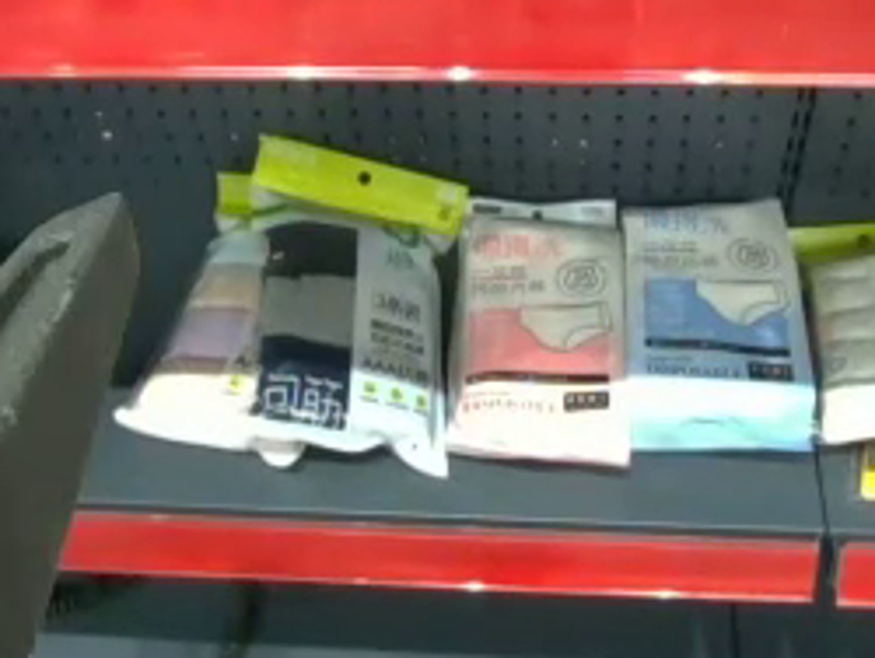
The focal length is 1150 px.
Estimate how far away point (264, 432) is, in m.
0.719
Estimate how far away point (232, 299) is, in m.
0.821
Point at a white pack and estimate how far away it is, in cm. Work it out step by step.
Position in the image: (540, 253)
Opposite edges: (456, 334), (621, 334)
Apparent size = 621 − 456 = 165 px
Actual size ≈ 11.1 cm
Depth = focal length × actual size ÷ apparent size = 1150 × 11.1 ÷ 165 = 77.4 cm
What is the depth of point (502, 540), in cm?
73.0
